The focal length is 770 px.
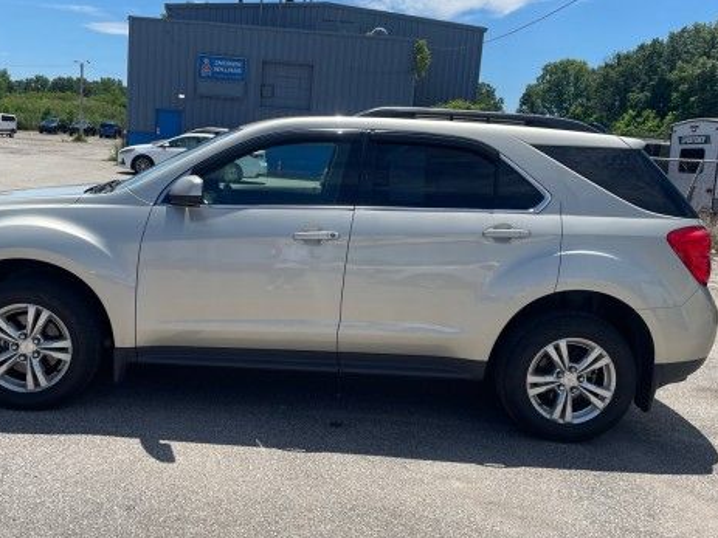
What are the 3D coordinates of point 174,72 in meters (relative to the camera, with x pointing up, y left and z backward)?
(8.28, 7.75, -31.97)

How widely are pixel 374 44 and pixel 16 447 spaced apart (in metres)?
31.1

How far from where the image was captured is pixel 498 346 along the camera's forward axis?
453 centimetres

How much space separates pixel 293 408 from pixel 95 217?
1.66 m

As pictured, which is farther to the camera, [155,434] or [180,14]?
[180,14]

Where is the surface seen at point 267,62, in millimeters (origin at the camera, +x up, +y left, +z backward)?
(8691, 3865, -32324)

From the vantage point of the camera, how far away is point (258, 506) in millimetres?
3515

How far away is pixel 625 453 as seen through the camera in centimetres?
454

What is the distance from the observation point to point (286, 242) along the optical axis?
431cm

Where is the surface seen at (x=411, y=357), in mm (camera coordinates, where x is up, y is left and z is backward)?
(-506, -299, -4447)

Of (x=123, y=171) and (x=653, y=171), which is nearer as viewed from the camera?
(x=653, y=171)

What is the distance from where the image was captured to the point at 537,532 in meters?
3.52

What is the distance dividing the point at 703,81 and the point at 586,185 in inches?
2285

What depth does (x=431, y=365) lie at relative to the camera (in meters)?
4.46

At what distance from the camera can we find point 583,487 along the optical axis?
13.2ft

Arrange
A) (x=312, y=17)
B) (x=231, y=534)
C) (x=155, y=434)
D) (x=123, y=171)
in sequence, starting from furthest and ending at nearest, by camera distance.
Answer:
(x=312, y=17)
(x=123, y=171)
(x=155, y=434)
(x=231, y=534)

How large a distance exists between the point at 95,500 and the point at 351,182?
219 cm

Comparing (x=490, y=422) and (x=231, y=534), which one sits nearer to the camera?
(x=231, y=534)

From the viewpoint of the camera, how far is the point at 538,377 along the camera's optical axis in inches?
177

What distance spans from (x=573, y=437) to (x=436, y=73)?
36757 mm

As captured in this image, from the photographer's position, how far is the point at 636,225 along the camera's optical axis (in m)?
4.48

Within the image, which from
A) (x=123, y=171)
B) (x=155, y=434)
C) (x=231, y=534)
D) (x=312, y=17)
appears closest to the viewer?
(x=231, y=534)

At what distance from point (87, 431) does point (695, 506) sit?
3176 mm
